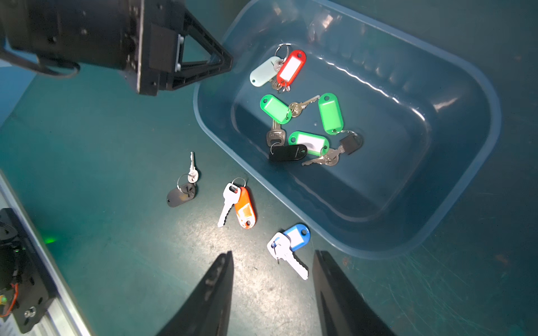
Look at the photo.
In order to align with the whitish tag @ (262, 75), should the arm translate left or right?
left

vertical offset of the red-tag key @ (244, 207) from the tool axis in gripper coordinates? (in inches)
down 2.5

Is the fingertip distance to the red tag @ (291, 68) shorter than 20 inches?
yes

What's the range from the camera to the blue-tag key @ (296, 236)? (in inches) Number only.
8.5

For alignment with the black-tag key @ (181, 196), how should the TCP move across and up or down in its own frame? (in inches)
left 5.0, down 2.7

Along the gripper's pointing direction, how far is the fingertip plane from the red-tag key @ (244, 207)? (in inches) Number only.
5.0

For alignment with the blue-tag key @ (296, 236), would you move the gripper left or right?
right

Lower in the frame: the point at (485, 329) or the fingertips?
the point at (485, 329)

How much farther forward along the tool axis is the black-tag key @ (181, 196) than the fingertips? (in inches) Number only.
6.0

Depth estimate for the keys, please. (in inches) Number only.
9.4

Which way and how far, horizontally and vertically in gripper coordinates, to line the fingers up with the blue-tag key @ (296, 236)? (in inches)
right 1.0, down 3.2

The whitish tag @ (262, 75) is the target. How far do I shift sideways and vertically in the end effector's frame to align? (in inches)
left 0.6, up 2.9

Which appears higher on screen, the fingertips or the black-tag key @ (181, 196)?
the black-tag key @ (181, 196)

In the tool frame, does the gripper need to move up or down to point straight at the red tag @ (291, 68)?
up

